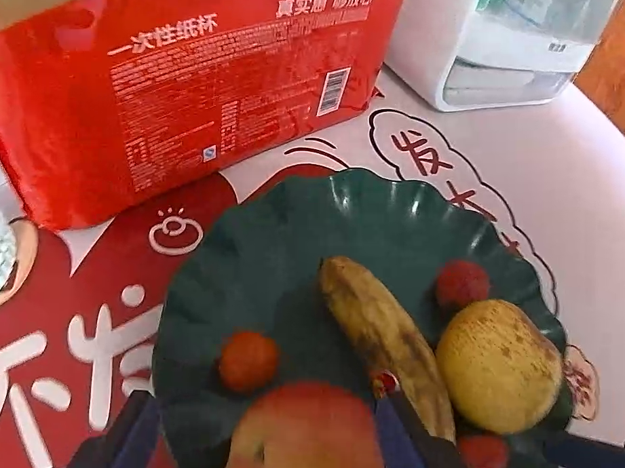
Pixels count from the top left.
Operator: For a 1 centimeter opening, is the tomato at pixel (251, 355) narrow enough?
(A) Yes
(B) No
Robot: (B)
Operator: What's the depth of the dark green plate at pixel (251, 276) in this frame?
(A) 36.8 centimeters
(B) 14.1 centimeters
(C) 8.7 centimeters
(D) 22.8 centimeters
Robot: (D)
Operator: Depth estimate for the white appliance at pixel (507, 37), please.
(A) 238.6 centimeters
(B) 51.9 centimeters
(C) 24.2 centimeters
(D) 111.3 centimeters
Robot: (C)
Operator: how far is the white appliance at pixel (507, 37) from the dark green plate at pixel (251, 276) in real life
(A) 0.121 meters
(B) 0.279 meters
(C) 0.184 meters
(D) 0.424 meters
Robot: (B)
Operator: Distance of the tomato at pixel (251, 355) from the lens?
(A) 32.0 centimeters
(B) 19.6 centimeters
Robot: (B)
